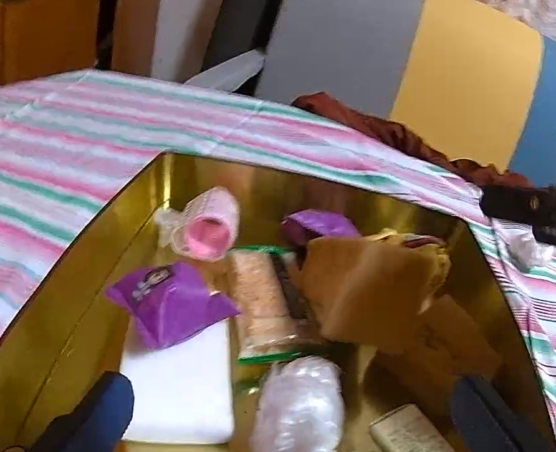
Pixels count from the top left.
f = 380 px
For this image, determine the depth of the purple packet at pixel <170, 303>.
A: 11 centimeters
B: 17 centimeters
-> B: 17 centimeters
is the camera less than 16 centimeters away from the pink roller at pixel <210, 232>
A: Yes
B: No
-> B: No
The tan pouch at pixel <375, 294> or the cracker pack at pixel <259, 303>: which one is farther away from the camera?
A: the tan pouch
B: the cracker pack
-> B: the cracker pack
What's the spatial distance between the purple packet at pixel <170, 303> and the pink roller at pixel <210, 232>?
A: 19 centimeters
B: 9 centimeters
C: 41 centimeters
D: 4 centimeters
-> B: 9 centimeters
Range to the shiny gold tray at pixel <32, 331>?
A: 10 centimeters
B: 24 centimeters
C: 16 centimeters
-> C: 16 centimeters
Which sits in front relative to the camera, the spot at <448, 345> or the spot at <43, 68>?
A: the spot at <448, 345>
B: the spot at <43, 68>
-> A: the spot at <448, 345>
